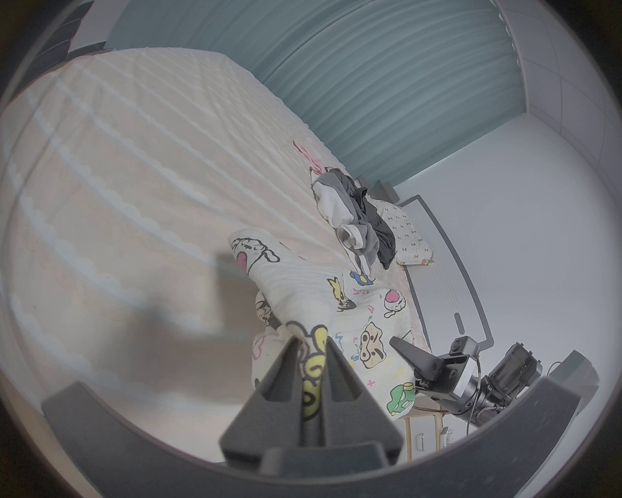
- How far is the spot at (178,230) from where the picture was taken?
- 163 millimeters
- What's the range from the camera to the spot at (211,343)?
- 137 millimeters
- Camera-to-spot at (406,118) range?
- 1149 millimeters
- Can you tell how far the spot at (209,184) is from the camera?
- 225 millimeters
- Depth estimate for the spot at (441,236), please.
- 1185 millimeters
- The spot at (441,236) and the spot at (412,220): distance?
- 335 millimeters
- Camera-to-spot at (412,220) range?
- 1447 millimeters
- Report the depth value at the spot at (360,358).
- 138 millimeters
